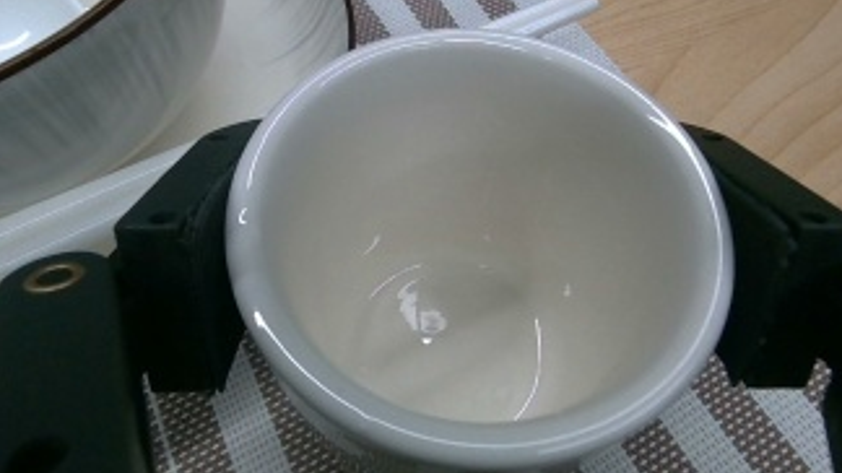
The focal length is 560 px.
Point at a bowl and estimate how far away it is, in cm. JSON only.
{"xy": [479, 250], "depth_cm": 12.4}
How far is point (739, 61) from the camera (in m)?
0.19
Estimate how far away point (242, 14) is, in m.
0.18
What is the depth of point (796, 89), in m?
0.18
